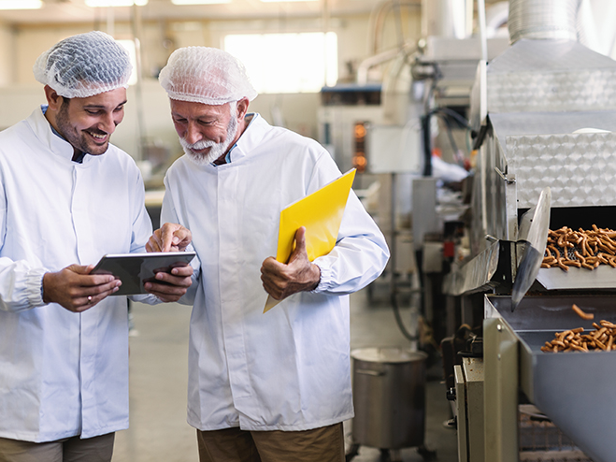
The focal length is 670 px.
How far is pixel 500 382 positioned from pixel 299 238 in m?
0.52

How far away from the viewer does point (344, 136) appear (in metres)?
8.78

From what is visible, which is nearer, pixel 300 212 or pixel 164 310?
pixel 300 212

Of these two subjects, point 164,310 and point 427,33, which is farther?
point 164,310

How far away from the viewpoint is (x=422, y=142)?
16.2ft

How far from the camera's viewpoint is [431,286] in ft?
14.2

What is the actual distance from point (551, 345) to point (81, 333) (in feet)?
3.70

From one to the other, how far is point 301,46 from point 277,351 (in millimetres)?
11309

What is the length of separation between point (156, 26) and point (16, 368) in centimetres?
1171

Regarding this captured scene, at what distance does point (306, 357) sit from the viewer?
1697 millimetres

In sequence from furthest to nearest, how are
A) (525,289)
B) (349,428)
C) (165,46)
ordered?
(165,46)
(349,428)
(525,289)

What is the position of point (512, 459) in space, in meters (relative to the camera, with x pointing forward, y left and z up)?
(1.27, -0.39, -0.44)

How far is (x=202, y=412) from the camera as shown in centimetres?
172

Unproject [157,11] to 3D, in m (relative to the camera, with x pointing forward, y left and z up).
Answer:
(11.64, 2.63, 3.83)

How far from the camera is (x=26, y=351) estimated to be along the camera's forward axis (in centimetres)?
161

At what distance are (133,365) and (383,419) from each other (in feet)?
8.38

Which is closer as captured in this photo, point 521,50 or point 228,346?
point 228,346

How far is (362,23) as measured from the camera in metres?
12.3

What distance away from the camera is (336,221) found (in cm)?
160

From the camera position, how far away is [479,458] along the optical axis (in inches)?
62.3

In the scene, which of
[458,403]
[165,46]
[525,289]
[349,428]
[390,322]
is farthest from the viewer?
[165,46]

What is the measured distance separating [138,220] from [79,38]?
51 centimetres

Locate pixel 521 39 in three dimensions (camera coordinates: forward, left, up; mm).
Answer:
(2519, -810, 726)
